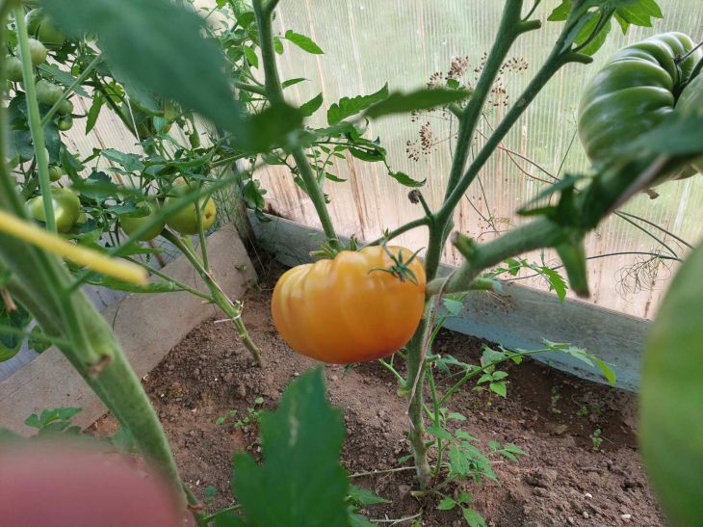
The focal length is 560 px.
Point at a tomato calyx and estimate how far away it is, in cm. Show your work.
Pixel: (400, 266)
Endpoints: (381, 246), (416, 276)
Size in pixels = sqrt((416 - 381)^2 + (276 - 246)^2) = 46 px
Actual size: about 3.7 cm
Distance = focal length * actual size / size in pixels = 560 * 3.7 / 46 = 45.0 cm
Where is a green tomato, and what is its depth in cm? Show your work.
Pixel: (60, 206)
Endpoints: (27, 206), (80, 210)
Size in pixels = sqrt((80 - 27)^2 + (210 - 206)^2) = 53 px
Actual size: about 6.4 cm
Distance = focal length * actual size / size in pixels = 560 * 6.4 / 53 = 67.6 cm
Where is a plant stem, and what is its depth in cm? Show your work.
Pixel: (35, 119)
Endpoints: (19, 6), (52, 231)
Size in pixels = sqrt((52 - 19)^2 + (231 - 6)^2) = 227 px
Actual size: about 12.8 cm
Distance = focal length * actual size / size in pixels = 560 * 12.8 / 227 = 31.6 cm
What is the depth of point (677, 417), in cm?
20.7
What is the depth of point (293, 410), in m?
0.263
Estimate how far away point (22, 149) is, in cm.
62.1
